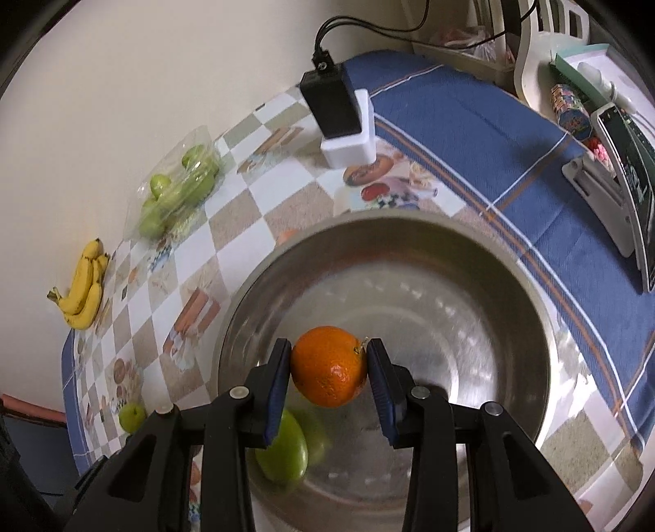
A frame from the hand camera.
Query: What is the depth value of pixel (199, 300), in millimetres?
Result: 240 millimetres.
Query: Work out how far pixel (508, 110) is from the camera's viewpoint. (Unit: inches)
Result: 7.3 inches.
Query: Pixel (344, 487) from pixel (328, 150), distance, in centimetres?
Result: 28.0 centimetres.
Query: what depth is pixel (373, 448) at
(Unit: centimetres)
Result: 14.1 centimetres.
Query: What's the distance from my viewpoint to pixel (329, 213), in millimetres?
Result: 217 millimetres.
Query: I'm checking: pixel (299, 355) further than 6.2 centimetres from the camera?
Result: Yes.
